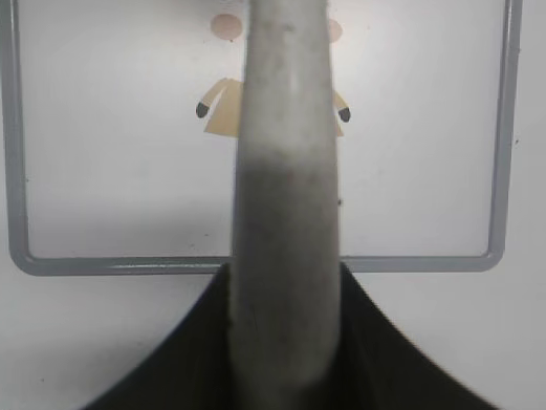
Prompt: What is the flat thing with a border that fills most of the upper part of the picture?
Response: A white board with a grey frame

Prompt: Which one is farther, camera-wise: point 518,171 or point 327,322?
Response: Point 518,171.

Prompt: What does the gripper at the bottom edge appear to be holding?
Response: A long, blurry grey object

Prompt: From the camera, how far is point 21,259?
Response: 22.9cm.

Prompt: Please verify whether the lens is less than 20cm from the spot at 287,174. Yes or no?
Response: Yes.

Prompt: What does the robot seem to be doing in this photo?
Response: Moving an object over a framed board

